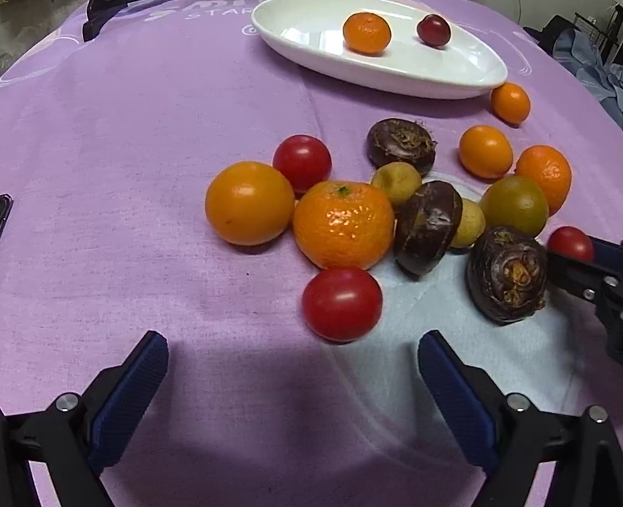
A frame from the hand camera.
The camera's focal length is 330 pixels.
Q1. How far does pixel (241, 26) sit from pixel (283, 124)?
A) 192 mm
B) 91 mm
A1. A

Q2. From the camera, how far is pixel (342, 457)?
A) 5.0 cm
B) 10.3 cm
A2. B

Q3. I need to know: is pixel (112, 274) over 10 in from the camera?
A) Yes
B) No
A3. B

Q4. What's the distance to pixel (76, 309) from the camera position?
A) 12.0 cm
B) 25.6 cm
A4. A

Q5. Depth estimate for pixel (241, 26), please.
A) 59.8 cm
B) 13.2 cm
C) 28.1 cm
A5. C

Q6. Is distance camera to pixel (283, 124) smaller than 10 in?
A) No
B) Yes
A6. B

